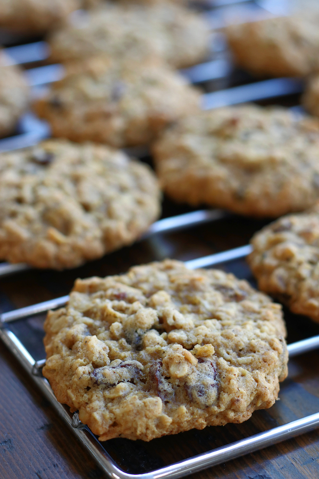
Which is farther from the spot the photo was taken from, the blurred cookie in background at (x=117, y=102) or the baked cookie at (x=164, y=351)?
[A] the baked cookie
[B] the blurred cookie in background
B
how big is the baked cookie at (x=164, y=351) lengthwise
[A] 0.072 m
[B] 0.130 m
A
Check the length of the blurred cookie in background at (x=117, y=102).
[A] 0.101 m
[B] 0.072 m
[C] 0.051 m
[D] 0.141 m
B
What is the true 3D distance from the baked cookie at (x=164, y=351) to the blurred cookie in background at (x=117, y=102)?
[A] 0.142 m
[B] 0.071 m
A
